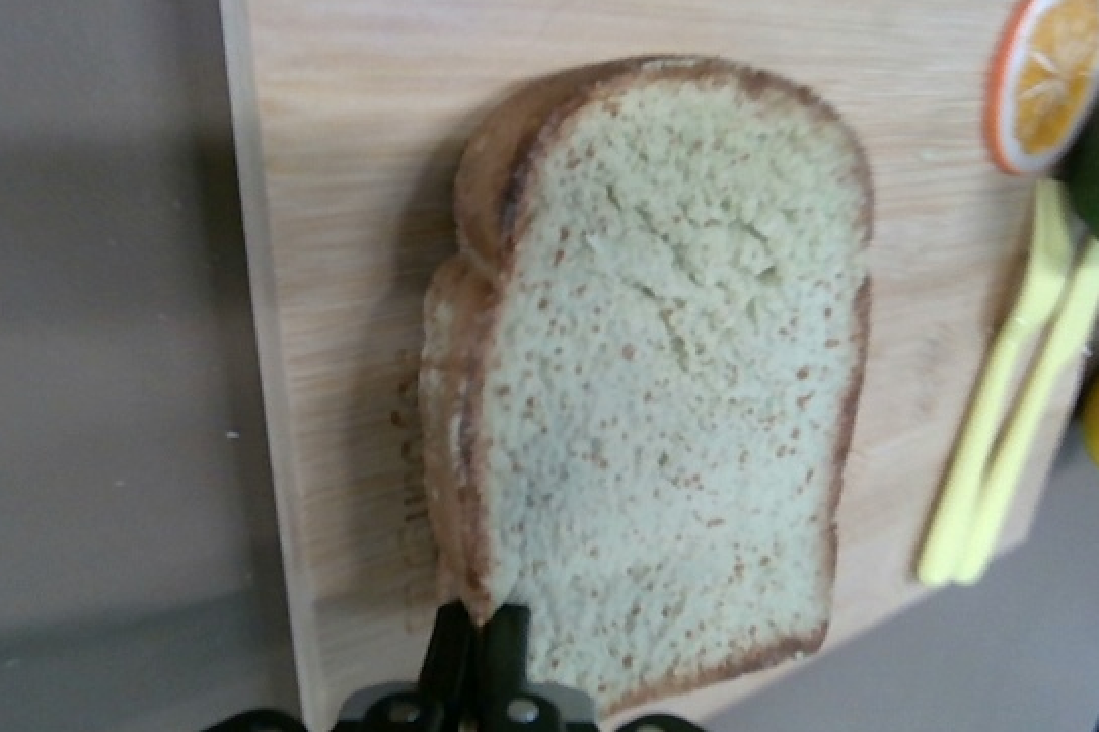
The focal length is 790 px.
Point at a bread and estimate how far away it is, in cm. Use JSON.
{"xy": [643, 359], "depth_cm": 14.6}
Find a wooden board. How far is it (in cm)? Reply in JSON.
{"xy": [392, 5], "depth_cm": 13.0}
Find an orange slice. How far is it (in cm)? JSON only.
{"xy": [1053, 51], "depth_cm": 22.8}
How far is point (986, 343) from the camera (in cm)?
27.4
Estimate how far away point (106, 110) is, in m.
0.125
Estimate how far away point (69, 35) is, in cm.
11.9
